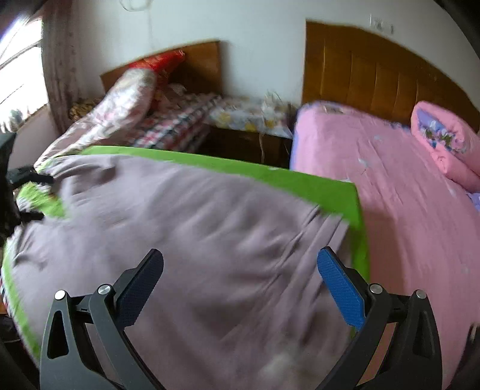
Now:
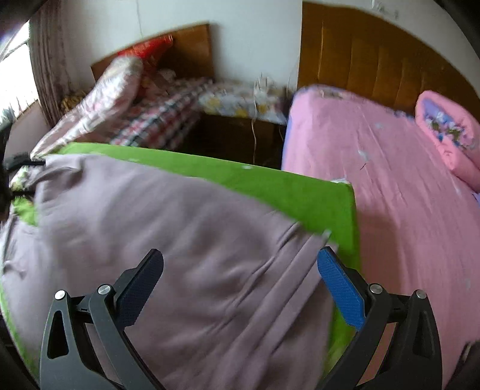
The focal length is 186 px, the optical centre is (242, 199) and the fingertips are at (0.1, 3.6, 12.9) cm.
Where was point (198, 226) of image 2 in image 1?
[238, 213]
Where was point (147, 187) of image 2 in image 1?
[189, 181]
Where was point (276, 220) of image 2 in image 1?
[302, 204]
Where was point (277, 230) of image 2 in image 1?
[303, 212]
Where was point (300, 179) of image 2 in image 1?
[315, 178]
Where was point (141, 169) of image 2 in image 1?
[179, 167]
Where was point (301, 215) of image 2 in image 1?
[320, 201]
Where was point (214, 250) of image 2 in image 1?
[252, 231]
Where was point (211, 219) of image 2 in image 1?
[249, 206]
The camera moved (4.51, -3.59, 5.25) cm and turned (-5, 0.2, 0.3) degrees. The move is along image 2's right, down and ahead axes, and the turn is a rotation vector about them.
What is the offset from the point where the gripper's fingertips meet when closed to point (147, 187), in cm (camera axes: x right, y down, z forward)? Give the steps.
Match in image 1: (189, 181)
Lens distortion: too large to triangulate
Estimated depth ≈ 23.8 cm
Right of the camera ≈ -13.4 cm
Down from the camera ≈ -1.8 cm
From the fingertips = (right, down, depth) − fingertips = (-13.4, -1.8, 23.8) − (0.1, 3.6, 12.9) = (-13.5, -5.4, 10.9) cm
Between the fingers? no
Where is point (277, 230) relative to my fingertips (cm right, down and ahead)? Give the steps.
Match in image 1: (303, 212)
Lens distortion: small
Corrected for the turn = (303, 212) rotated by (5, -0.2, -0.3) degrees = (302, 195)
Parallax in y = 195 − 230 = -35 px
Pixels from centre = 195 − 199 = -4 px
Depth = (focal length × move down − pixels from centre × move ahead) / parallax = (186 × (-3.59) − (-4) × 5.25) / (-35) = (-667.74 − (-21)) / (-35) = -646.74 / (-35) = 18.5 cm
Right of the camera = (x − centre x) × depth / focal length = (277 − 242) × 18.5 / 186 = 3.5 cm
Down from the camera = (y − centre y) × depth / focal length = (230 − 199) × 18.5 / 186 = 3.1 cm
From the fingertips = (right, down, depth) − fingertips = (3.5, 3.1, 18.5) − (0.1, 3.6, 12.9) = (3.4, -0.5, 5.6) cm
Between the fingers? no
